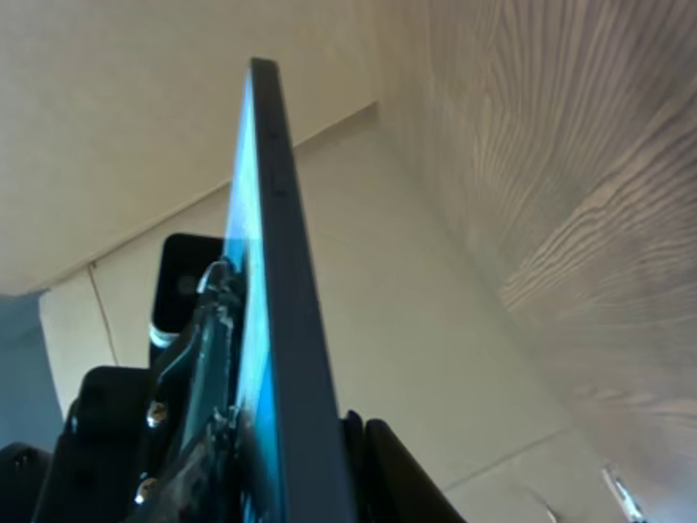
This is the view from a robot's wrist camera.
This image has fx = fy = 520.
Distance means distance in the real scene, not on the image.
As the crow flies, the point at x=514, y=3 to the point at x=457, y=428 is 66.9 centimetres.
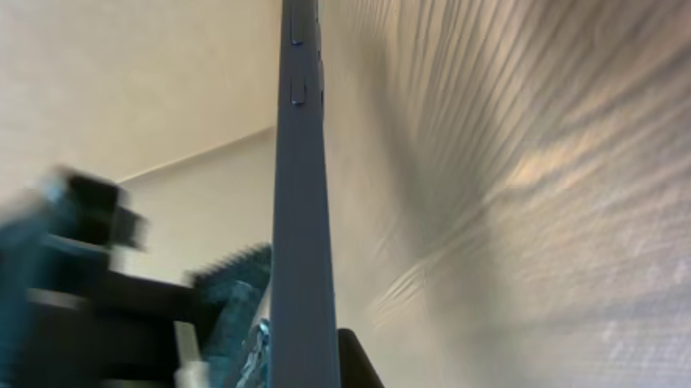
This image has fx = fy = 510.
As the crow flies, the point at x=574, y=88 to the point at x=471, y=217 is 14.3 centimetres.
